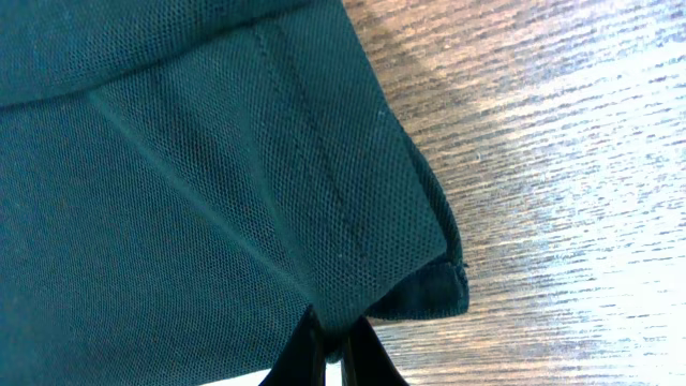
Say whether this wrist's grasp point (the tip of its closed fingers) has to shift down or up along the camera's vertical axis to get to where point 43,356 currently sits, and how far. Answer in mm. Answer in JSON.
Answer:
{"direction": "down", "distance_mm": 26}

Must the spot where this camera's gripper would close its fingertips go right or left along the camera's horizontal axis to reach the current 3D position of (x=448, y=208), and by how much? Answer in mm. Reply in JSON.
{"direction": "right", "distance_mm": 27}

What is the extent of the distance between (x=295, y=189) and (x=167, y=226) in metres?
0.044

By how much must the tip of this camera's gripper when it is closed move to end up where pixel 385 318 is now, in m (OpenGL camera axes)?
(0.013, 0.000, -0.001)

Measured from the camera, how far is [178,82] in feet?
0.293

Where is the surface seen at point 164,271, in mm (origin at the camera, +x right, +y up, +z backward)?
(-54, -25, -107)

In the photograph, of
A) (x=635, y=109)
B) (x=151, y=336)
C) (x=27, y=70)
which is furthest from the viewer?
(x=151, y=336)

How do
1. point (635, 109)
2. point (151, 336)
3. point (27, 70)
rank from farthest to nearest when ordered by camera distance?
1. point (151, 336)
2. point (27, 70)
3. point (635, 109)

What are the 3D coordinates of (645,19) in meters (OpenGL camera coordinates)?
(0.060, 0.034, -0.068)

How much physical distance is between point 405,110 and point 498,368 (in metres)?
0.074

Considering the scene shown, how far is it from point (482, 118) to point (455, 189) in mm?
18

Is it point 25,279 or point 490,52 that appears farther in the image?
point 25,279

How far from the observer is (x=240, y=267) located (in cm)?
10.1

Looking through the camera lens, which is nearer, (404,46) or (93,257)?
(404,46)

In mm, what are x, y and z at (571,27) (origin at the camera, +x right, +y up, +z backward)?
(48, 34, -71)

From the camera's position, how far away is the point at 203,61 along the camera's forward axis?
87mm

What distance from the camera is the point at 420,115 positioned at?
81 mm

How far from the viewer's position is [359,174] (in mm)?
86

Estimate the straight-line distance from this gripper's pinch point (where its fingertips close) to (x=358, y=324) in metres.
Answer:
0.019

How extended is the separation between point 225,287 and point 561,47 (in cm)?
10.4

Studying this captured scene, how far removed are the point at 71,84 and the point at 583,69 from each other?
0.126 metres

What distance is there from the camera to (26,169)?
0.107 meters

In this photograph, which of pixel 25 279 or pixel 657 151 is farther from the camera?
pixel 25 279

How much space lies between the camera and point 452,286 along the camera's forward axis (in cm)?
8.8

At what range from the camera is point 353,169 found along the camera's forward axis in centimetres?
8.6

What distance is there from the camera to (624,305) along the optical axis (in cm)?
8.3
